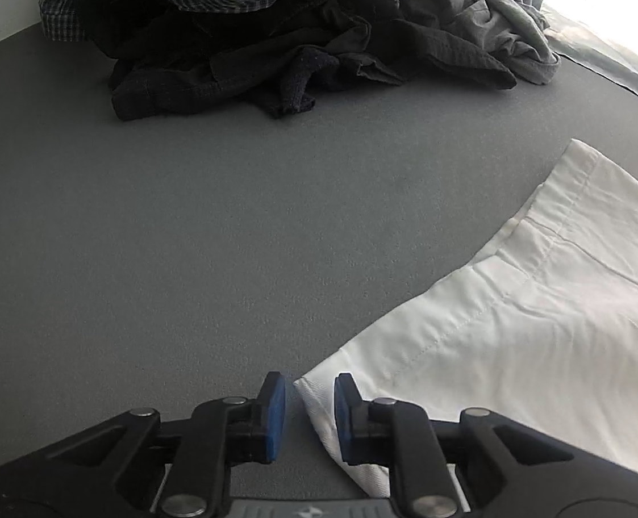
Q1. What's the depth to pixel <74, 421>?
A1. 177 mm

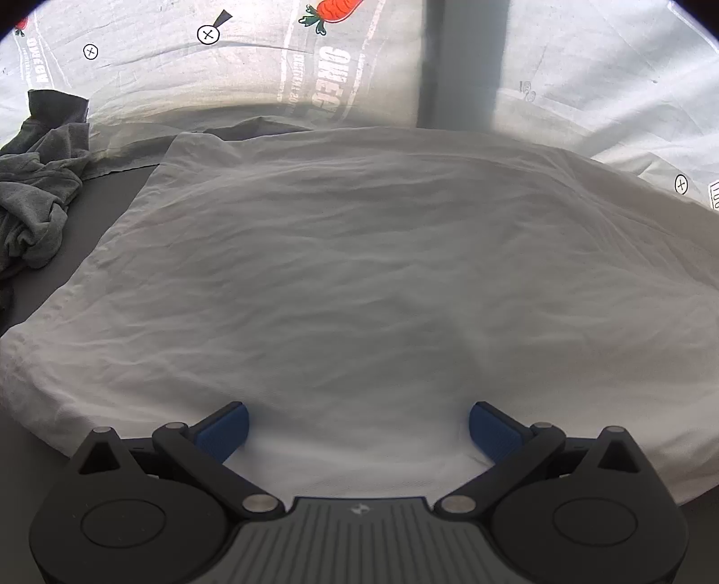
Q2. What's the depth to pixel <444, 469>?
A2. 120 mm

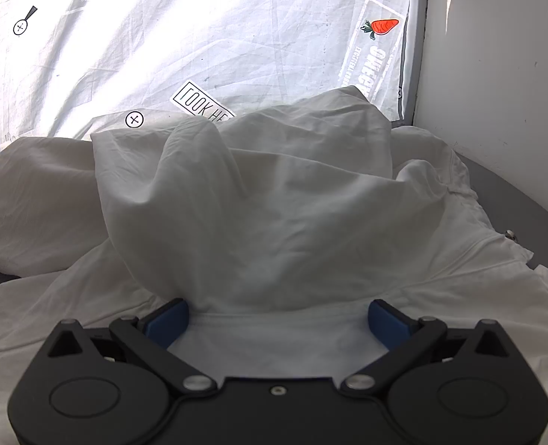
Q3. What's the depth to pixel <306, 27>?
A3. 366 mm

